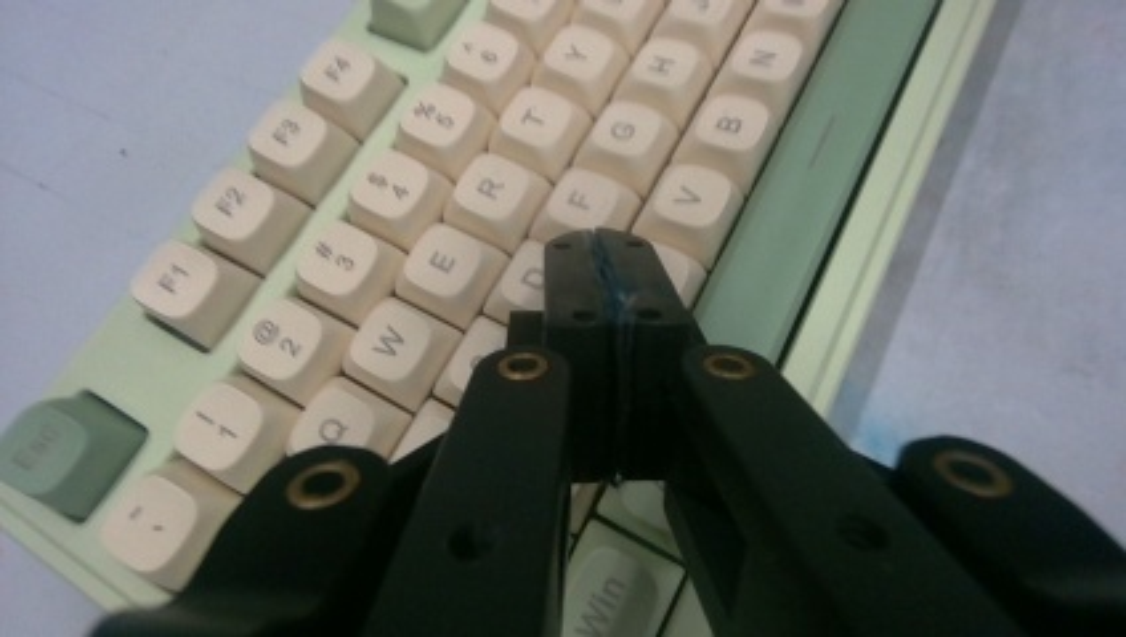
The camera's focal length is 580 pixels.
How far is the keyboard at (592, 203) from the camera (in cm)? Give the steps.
Physical size ≈ 19.5 cm
Edge pixels: (74, 356), (951, 99)
Size in pixels = √((951 − 74)² + (356 − 99)²) = 914 px
Distance from the camera = focal length × physical size / size in pixels = 580 × 19.5 / 914 = 12.4 cm
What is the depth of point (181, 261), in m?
0.115
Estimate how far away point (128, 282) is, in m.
0.166
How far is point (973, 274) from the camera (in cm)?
12.8
